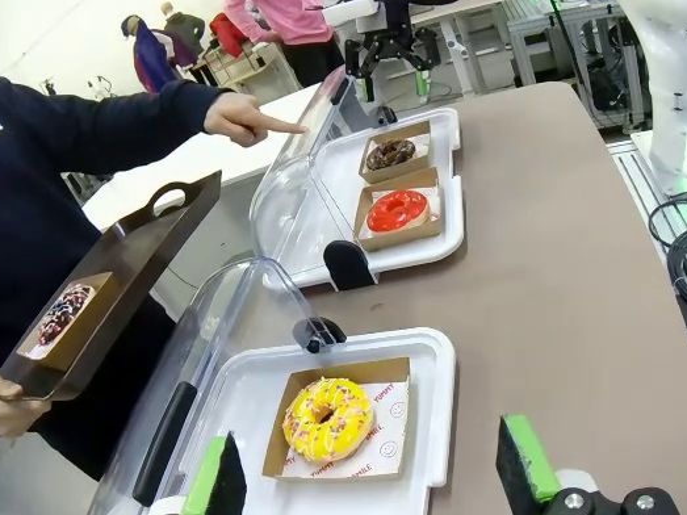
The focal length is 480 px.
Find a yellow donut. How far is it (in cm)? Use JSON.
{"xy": [329, 418], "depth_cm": 47.3}
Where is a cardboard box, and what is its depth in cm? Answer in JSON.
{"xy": [378, 457], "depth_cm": 43.4}
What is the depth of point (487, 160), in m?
0.750
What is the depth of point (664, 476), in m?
0.317
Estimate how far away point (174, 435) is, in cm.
29.4
